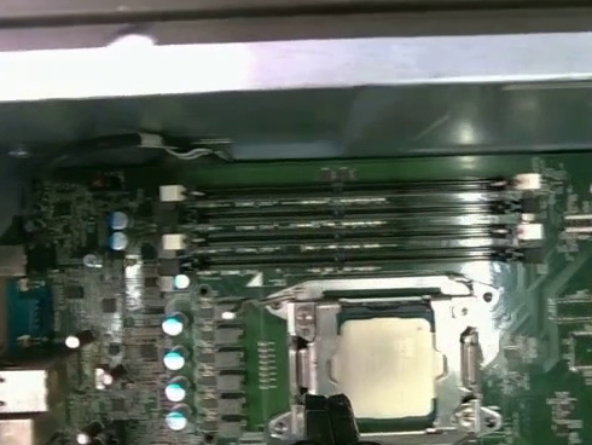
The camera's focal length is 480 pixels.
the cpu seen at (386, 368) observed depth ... 8.1 in.
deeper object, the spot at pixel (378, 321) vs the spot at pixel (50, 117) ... The spot at pixel (378, 321).
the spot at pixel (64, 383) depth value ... 8.0 in.
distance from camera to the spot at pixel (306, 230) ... 8.3 in.
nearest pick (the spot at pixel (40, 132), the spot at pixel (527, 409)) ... The spot at pixel (40, 132).
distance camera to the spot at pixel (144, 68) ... 2.6 in.
